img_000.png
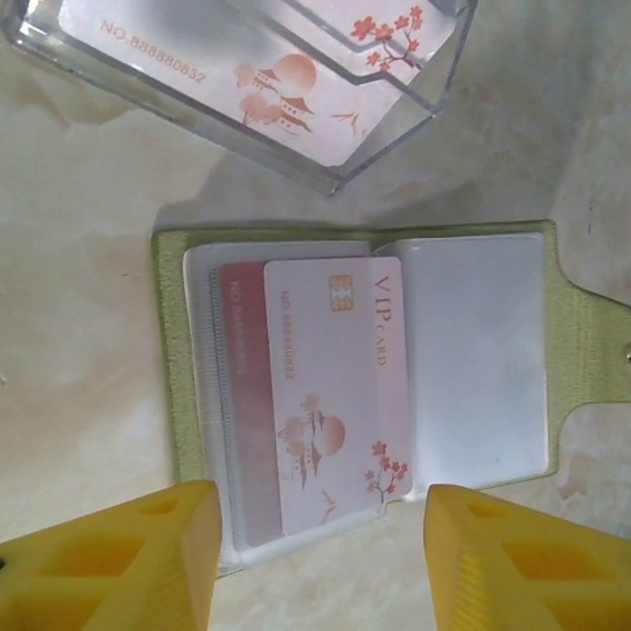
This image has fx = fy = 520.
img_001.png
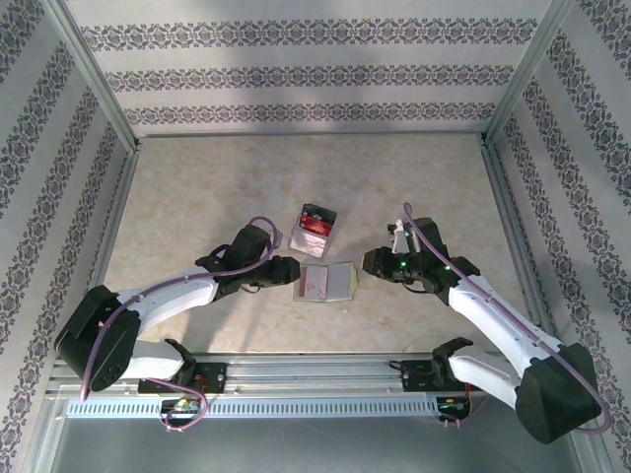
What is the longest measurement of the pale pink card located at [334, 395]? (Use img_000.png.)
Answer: 89 millimetres
